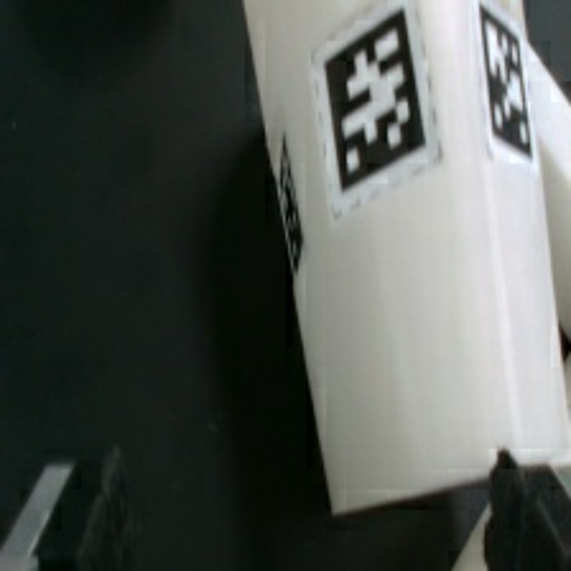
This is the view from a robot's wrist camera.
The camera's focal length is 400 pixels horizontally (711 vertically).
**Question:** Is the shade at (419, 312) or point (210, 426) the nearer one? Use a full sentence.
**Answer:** Between the shade at (419, 312) and point (210, 426), the one more in the foreground is the shade at (419, 312).

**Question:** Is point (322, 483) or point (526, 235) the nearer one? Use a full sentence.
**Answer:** Between point (322, 483) and point (526, 235), the one more in the foreground is point (526, 235).

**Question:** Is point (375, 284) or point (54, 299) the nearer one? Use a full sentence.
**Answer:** Between point (375, 284) and point (54, 299), the one more in the foreground is point (375, 284).

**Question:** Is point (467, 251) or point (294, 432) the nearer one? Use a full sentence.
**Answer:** Between point (467, 251) and point (294, 432), the one more in the foreground is point (467, 251).

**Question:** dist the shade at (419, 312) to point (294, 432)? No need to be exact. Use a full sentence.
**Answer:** distance from the shade at (419, 312) to point (294, 432) is roughly 6 centimeters

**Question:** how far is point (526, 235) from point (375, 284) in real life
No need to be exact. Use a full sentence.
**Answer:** Measured in 3D, the distance from point (375, 284) to point (526, 235) is 3 centimeters.

